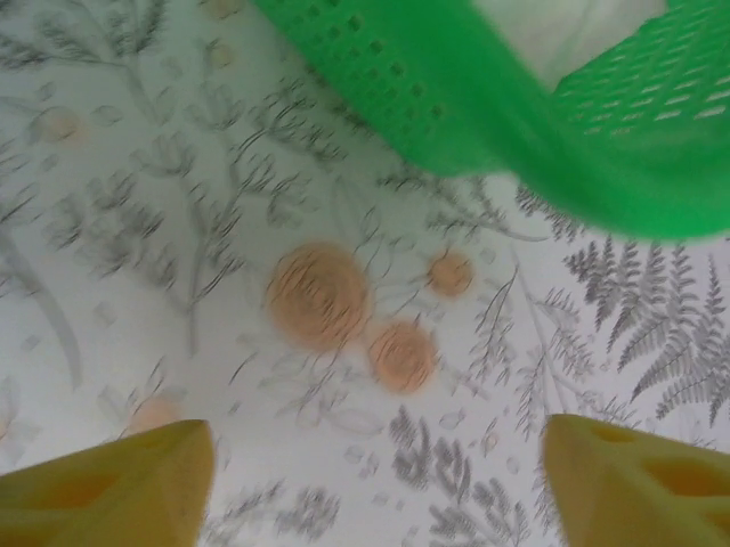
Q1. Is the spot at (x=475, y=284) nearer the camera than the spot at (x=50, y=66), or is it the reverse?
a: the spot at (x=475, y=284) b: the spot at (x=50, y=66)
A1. b: the spot at (x=50, y=66)

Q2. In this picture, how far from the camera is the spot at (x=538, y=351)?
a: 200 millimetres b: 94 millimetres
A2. a: 200 millimetres

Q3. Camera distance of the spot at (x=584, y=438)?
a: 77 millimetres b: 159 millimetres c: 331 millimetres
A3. a: 77 millimetres

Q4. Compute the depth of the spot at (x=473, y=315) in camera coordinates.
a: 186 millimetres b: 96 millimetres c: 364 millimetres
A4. a: 186 millimetres

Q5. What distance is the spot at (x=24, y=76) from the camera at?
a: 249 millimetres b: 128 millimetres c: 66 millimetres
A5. b: 128 millimetres

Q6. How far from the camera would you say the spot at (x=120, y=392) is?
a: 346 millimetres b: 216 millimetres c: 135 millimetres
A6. c: 135 millimetres

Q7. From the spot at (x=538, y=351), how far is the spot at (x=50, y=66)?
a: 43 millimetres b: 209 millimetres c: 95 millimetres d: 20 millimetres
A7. b: 209 millimetres

